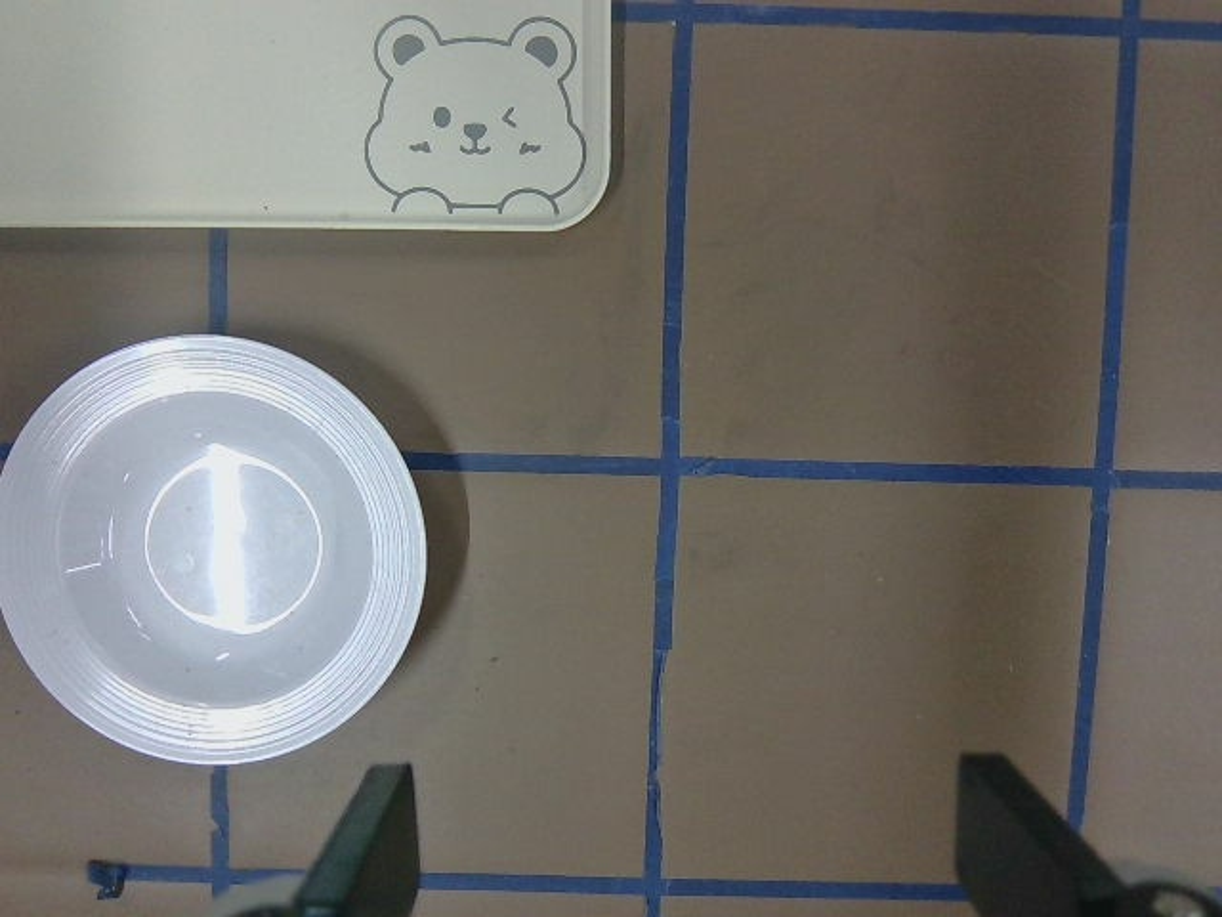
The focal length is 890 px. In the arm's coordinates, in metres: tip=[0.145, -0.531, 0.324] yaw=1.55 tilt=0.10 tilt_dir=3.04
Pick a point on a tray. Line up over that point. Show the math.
Tray: at (230, 115)
Going straight down, the gripper lands at: (634, 553)
Offset right in the picture: about -0.210 m
Offset up in the picture: about 0.239 m
Picture right, in the arm's axes = (cos(yaw), sin(yaw)) = (cos(1.55), sin(1.55)) = (0.021, 1.000)
Picture up, in the arm's axes = (-sin(yaw), cos(yaw)) = (-1.000, 0.021)
Move = offset right * picture right + offset up * picture up = -0.210 * (0.021, 1.000) + 0.239 * (-1.000, 0.021) = (-0.243, -0.205) m
New position = tip + move = (0.145, -0.531) + (-0.243, -0.205) = (-0.098, -0.736) m
Length of the move = sqrt((-0.243)^2 + (-0.205)^2) = 0.318 m
Lined up before the move (within 0.02 m)? 0.318 >= 0.02, so no
